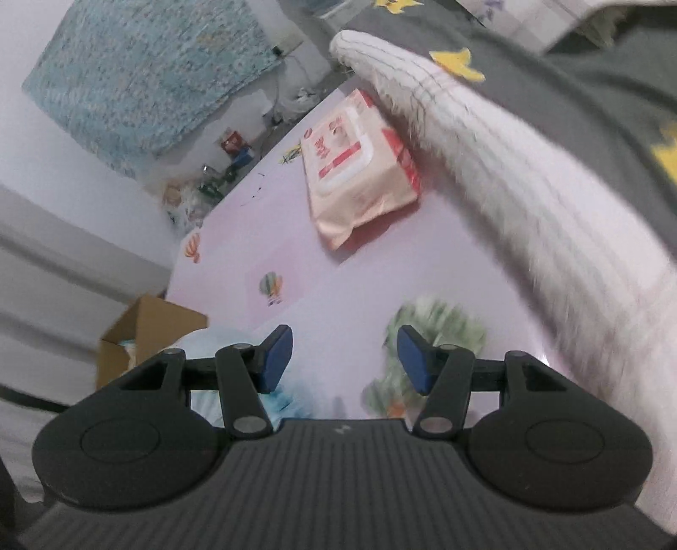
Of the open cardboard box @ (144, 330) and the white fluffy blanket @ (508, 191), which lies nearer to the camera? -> white fluffy blanket
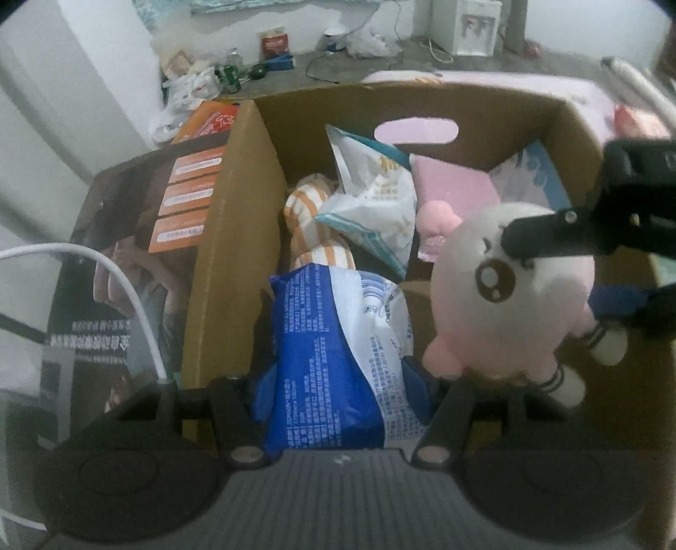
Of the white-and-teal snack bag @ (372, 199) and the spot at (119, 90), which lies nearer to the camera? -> white-and-teal snack bag @ (372, 199)
